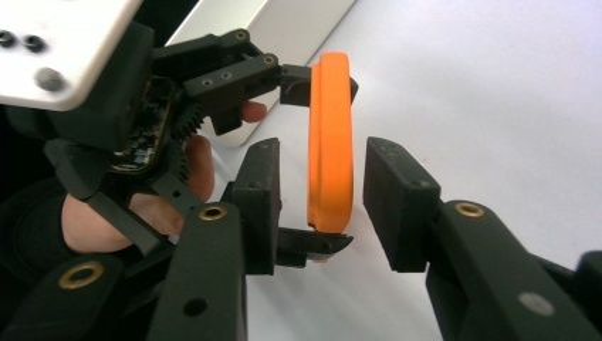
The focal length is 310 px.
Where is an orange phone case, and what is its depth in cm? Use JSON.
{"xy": [331, 137], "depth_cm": 11.4}
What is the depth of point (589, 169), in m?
0.204
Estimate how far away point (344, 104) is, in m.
0.119
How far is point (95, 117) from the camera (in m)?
0.106
